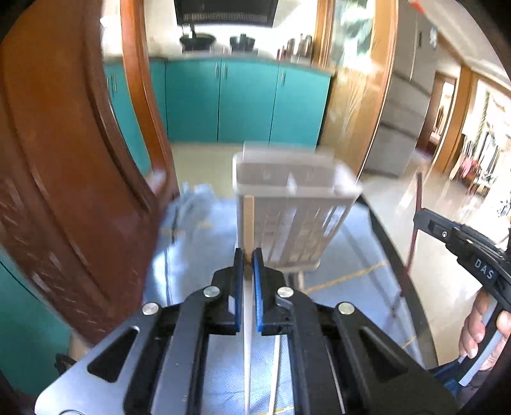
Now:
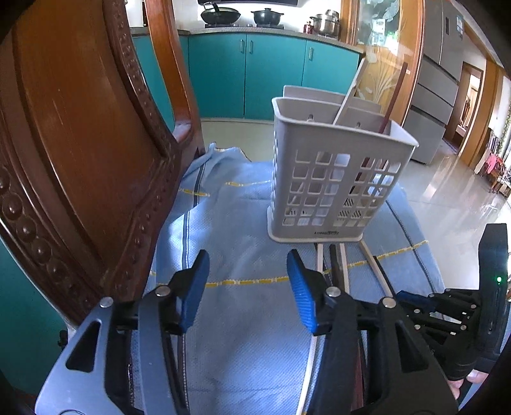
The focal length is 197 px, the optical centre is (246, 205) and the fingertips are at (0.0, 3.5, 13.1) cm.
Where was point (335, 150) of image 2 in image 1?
[282, 207]
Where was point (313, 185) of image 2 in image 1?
[266, 234]
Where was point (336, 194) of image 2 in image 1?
[287, 238]
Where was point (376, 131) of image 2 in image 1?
[321, 185]
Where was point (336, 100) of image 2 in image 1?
[287, 157]
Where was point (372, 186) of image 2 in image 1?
[319, 228]
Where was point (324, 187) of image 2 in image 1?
[276, 234]
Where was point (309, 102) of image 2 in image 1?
[264, 163]
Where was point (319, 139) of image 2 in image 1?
[268, 201]
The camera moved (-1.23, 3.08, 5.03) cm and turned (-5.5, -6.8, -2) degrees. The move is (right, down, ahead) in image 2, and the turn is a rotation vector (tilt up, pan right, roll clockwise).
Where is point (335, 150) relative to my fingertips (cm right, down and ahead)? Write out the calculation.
Same point in image 1: (282, 207)
Lens distortion: too large to triangulate
Estimated depth ≈ 14.4 cm
Right of the camera ≈ 7.2 cm
Down from the camera ≈ -4.5 cm
Offset = (right, down, depth) - fingertips = (7.2, -4.5, 14.4) - (0.0, 3.5, 13.1) = (7.2, -8.0, 1.3) cm
Between the fingers? no
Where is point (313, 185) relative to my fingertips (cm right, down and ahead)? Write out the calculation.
Same point in image 1: (266, 234)
Lens distortion: small
With the camera's turn undone = (266, 234) rotated by (5.5, 6.8, 2) degrees = (289, 216)
Shift in y = 216 - 185 = 31 px
Pixels from centre = 216 - 205 = 11 px
Depth = (focal length × move down - pixels from centre × move ahead) / shift = (197 × 3.08 - 11 × 5.03) / 31 = (606.76 - 55.33) / 31 = 551.43 / 31 = 17.8 cm
Right of the camera ≈ 6.3 cm
Down from the camera ≈ -1.9 cm
Offset = (right, down, depth) - fingertips = (6.3, -1.9, 17.8) - (0.0, 3.5, 13.1) = (6.3, -5.4, 4.7) cm
Between the fingers? no
